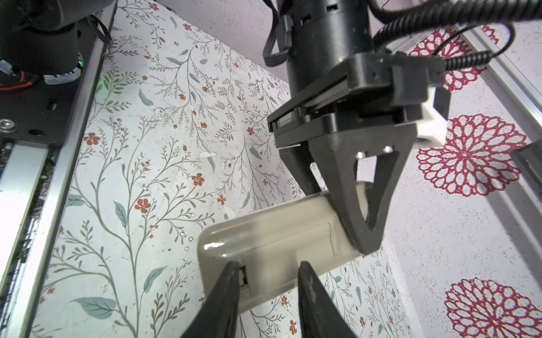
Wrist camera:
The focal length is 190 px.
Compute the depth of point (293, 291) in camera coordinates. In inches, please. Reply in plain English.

From the lens, point (293, 291) is about 12.4in away.

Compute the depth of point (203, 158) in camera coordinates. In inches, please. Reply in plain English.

From the lens, point (203, 158) is about 12.0in away.

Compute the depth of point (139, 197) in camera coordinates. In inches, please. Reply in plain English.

From the lens, point (139, 197) is about 9.0in away.

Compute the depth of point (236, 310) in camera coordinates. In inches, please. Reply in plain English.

From the lens, point (236, 310) is about 3.4in away.

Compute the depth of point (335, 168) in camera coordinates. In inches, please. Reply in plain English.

From the lens, point (335, 168) is about 4.1in away.

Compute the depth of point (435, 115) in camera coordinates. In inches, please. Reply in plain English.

From the lens, point (435, 115) is about 5.9in away.

